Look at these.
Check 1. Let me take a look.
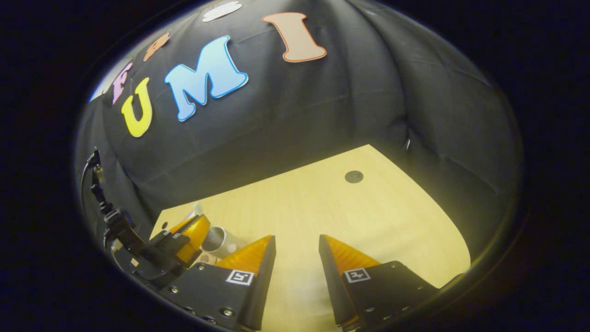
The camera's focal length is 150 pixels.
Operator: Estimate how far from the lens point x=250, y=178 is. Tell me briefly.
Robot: 560 millimeters from the camera.
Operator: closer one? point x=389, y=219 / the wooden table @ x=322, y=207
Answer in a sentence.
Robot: It looks like point x=389, y=219 is nearer.
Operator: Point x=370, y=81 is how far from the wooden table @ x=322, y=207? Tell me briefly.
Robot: Around 504 millimeters.
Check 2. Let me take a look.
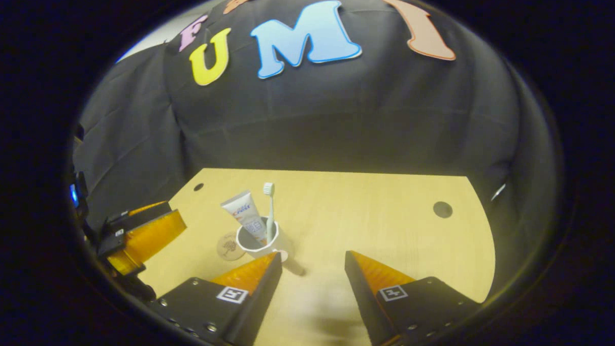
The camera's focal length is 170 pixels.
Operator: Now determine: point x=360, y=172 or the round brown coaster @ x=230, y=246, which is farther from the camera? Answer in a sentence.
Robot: It would be point x=360, y=172.
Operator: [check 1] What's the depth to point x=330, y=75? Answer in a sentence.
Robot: I'd estimate 366 millimeters.
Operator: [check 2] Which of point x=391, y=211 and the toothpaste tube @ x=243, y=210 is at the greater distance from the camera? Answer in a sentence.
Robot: Point x=391, y=211 sits farther back.
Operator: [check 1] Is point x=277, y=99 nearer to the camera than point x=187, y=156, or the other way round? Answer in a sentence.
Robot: Point x=277, y=99 is closest.
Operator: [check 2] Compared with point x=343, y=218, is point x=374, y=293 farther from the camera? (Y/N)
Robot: N
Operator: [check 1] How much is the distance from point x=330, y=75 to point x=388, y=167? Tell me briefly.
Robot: About 369 millimeters.
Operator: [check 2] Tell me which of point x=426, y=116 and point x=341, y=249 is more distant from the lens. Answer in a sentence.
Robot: It's point x=426, y=116.
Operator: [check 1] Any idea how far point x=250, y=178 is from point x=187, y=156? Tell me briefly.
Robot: Estimated: 291 millimeters.
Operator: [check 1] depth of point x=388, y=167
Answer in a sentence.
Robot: The camera is 371 millimeters from point x=388, y=167.
